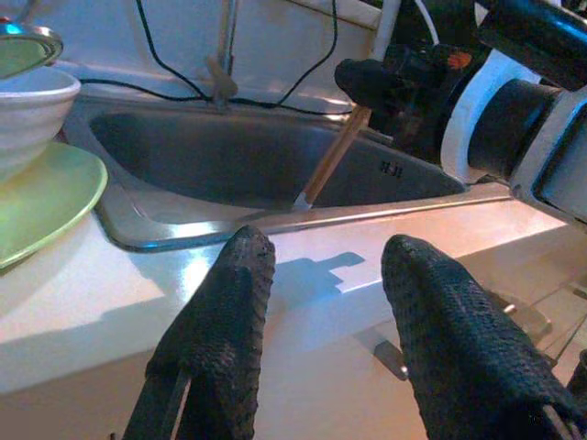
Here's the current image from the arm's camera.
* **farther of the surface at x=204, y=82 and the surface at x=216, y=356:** The surface at x=204, y=82
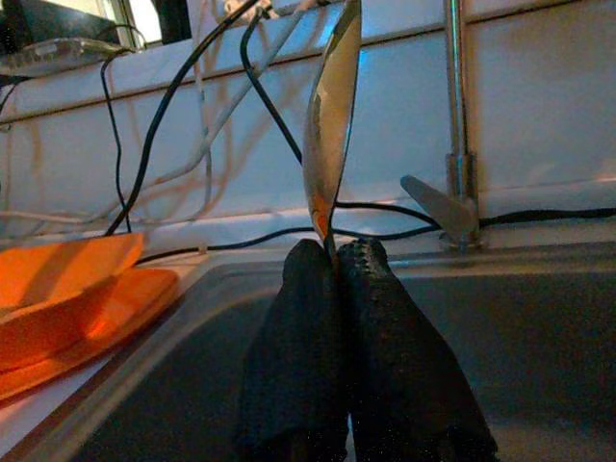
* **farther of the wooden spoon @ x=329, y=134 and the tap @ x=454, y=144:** The tap
